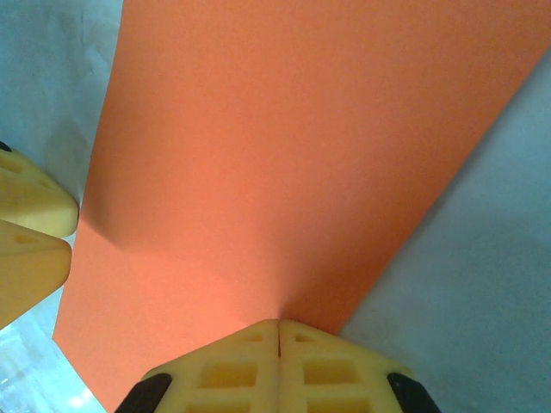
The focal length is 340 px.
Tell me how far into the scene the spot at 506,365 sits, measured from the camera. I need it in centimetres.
6.7 cm
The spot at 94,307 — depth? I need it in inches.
5.6 in
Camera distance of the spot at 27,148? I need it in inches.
5.5 in
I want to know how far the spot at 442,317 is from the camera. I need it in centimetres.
7.1 cm
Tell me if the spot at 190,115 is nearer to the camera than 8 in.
yes
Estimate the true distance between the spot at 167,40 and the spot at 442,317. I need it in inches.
3.8 in
